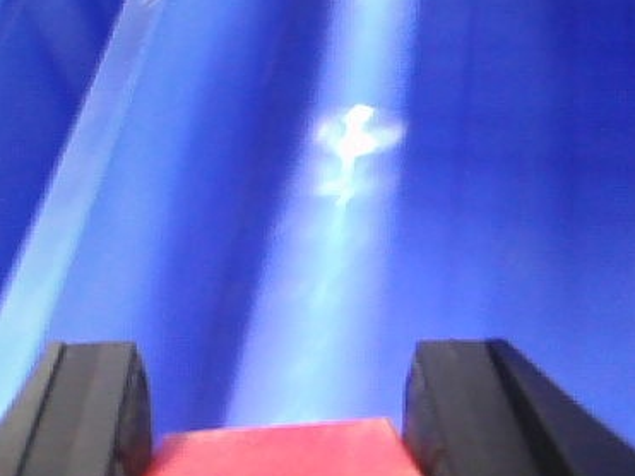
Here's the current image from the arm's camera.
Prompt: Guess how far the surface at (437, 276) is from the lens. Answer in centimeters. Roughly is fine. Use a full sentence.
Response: The surface at (437, 276) has a depth from the camera of 44 cm.

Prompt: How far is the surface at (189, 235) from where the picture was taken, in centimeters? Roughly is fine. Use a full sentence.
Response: The surface at (189, 235) is at a depth of 40 cm.

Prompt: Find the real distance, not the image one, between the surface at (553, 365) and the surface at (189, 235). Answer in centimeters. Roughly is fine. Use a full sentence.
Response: The straight-line distance between the surface at (553, 365) and the surface at (189, 235) is 18 cm.

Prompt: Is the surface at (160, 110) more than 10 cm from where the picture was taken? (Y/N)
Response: Y

